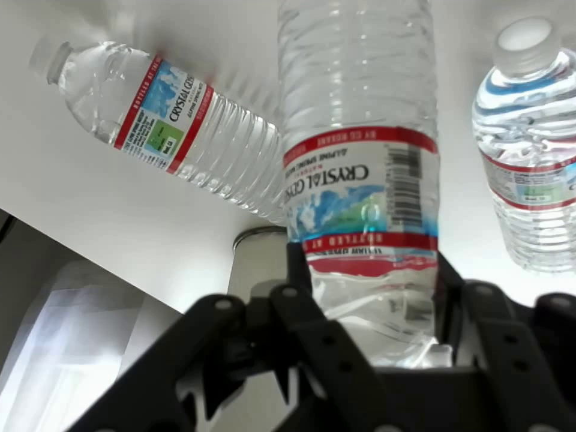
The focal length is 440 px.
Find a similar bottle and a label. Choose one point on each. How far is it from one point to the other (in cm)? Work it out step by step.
Similar bottle: pixel (151, 110), depth ≈ 26.2 cm
Label: pixel (173, 99), depth ≈ 26.6 cm
Difference across the image ≈ 1.4 cm
Depth difference = 26.6 - 26.2 = 0.4 cm
Straight-line distance = √(difference across the image² + depth difference²) = √(1.4² + 0.4²) = 1.5 cm
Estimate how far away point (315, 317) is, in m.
0.108
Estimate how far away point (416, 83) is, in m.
0.166
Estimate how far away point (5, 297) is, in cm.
120.3
